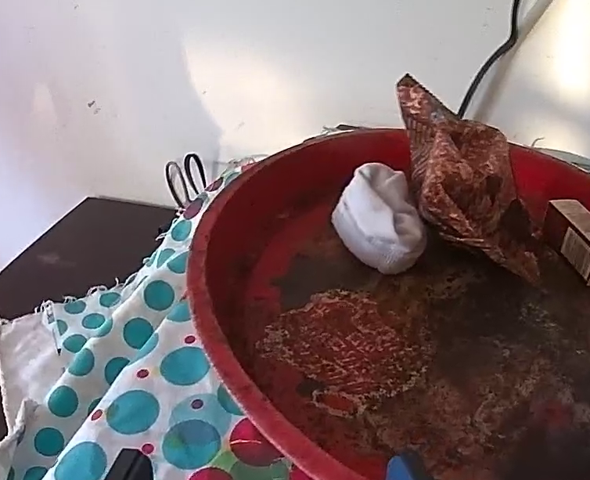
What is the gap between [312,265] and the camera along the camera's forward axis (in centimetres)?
27.9

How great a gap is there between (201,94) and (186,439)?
42.6cm

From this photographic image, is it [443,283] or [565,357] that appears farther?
[443,283]

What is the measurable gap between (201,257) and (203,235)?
1.9 cm

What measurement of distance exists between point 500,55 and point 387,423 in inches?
13.56

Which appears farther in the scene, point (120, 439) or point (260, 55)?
point (260, 55)

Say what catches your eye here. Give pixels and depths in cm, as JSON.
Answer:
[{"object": "crinkled brown packet", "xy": [465, 187], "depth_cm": 22.2}, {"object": "small cardboard box", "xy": [586, 251], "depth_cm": 26.8}, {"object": "dotted cloth", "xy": [191, 438], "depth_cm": 18.4}]

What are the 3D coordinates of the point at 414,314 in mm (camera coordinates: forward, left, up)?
(247, -63, -38)

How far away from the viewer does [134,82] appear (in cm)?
54.2

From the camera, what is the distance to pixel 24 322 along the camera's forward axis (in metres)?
0.442

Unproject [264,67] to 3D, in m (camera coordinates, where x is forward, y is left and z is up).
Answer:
(0.479, 0.030, 0.181)

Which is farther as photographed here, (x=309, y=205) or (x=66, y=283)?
(x=66, y=283)

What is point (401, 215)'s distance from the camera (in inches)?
9.95

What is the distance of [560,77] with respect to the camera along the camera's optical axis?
37.1 centimetres

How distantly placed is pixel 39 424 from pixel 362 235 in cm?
26.6

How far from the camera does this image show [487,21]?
37.4 centimetres

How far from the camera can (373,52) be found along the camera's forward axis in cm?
43.1

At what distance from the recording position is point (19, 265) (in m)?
0.526
